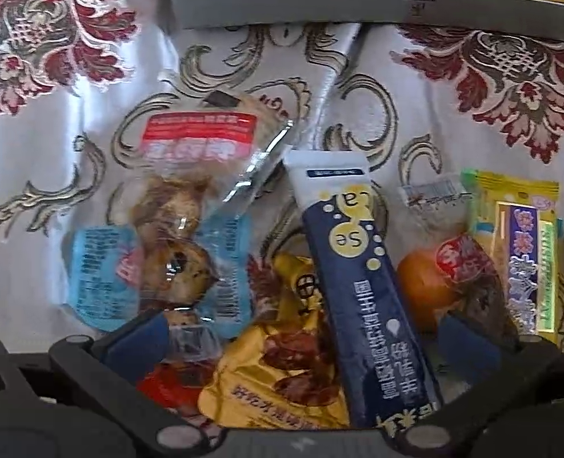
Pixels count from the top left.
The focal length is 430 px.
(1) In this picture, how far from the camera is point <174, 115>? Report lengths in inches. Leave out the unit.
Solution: 8.4
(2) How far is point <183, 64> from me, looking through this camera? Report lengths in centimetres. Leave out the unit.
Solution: 28.6
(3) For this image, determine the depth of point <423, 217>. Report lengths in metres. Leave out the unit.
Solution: 0.195
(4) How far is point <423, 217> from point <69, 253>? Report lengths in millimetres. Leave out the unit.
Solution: 178
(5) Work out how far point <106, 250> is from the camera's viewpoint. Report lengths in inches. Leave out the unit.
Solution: 7.8
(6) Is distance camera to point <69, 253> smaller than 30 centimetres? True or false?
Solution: True
